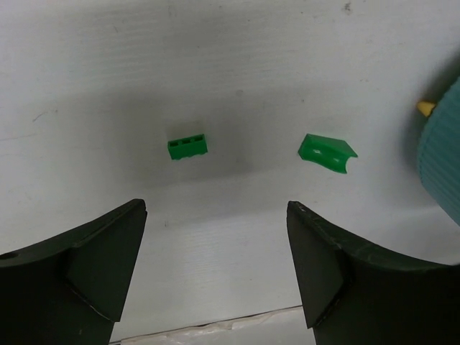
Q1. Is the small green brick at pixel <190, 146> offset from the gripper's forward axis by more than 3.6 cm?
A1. Nope

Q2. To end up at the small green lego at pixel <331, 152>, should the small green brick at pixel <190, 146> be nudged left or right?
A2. Right

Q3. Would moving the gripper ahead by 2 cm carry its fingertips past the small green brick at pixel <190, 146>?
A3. Nope

